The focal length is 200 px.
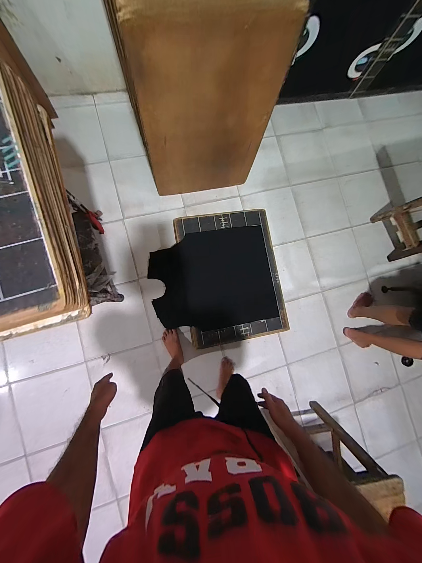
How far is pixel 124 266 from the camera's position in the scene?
1.253 metres

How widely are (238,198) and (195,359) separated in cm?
111.8

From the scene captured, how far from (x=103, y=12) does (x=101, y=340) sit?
1722 mm

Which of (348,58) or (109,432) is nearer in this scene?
(109,432)

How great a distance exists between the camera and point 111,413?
1170 mm

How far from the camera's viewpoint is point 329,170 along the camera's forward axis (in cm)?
149.5

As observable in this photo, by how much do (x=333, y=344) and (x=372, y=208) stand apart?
108.0cm

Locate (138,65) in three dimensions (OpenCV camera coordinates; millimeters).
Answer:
(-244, -722, 669)

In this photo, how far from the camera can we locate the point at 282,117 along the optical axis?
1.472 meters

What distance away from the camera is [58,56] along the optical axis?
113.1 centimetres

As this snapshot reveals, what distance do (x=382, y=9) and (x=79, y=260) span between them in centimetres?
219.4

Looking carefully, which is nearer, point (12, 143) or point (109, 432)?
point (12, 143)

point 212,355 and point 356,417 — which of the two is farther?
point 356,417

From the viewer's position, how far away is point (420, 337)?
1448mm

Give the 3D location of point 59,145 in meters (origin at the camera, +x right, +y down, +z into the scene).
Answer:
(-0.825, -0.742, 1.085)

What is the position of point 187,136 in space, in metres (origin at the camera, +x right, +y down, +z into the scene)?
(-0.109, -0.682, 0.941)

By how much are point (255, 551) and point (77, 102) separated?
2052 mm

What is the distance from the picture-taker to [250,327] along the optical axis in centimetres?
122.3

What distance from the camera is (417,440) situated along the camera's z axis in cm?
147.1

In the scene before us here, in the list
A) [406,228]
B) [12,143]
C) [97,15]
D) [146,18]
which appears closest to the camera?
[12,143]

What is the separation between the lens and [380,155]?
164.2cm

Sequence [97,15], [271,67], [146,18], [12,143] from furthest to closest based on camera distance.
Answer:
[97,15]
[271,67]
[146,18]
[12,143]

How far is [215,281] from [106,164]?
1027 mm
